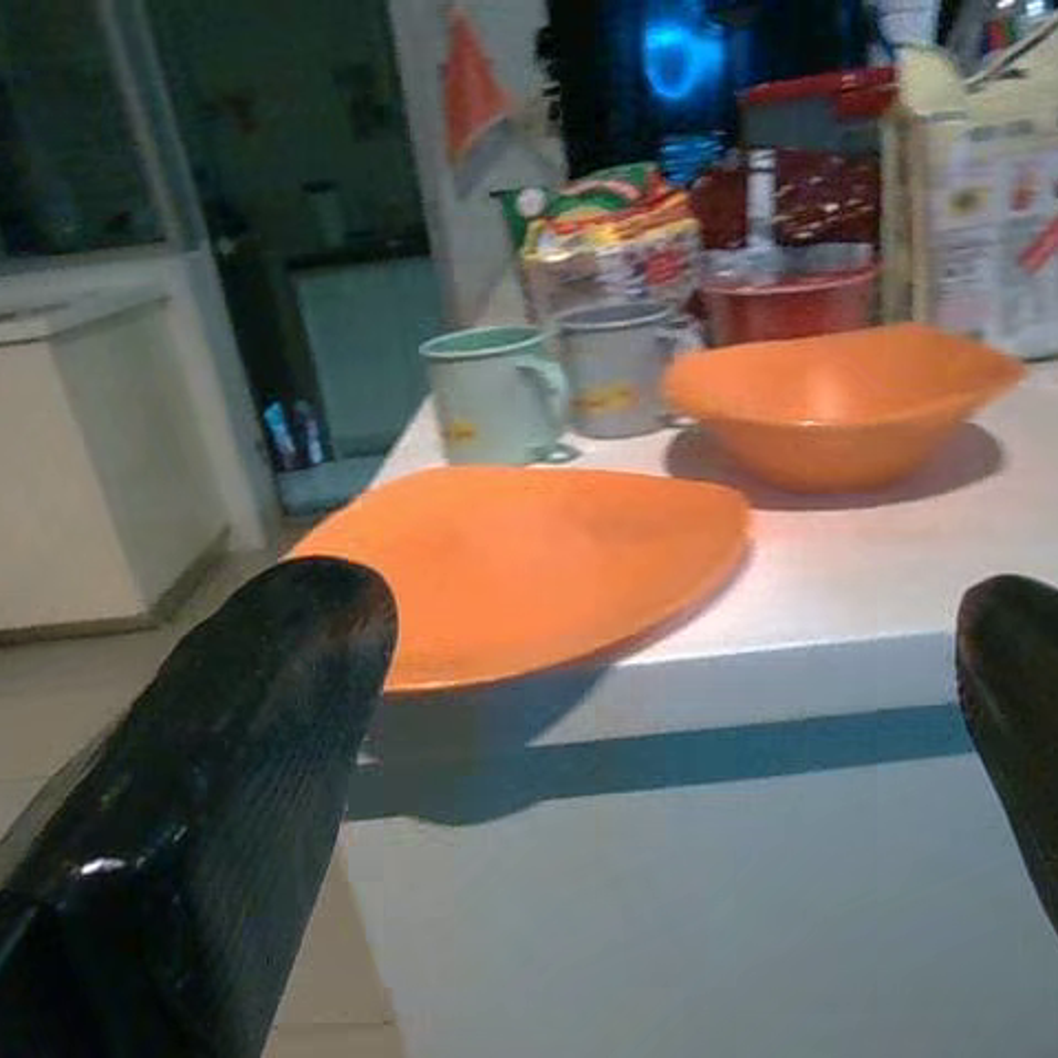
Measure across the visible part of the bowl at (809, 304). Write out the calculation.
Real span ≈ 11.4 cm
Endpoints: (708, 314), (872, 298)
Span in pixels = sqrt((872 - 708)^2 + (314 - 298)^2) = 165 px
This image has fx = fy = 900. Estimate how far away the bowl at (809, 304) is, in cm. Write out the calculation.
Depth = focal length * real span / span in pixels = 900 * 11.4 / 165 = 62.2 cm
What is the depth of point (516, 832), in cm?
39.4
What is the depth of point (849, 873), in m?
0.409
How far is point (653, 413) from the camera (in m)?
0.607
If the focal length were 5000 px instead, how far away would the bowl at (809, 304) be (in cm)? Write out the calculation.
Depth = focal length * real span / span in pixels = 5000 * 11.4 / 165 = 345.5 cm
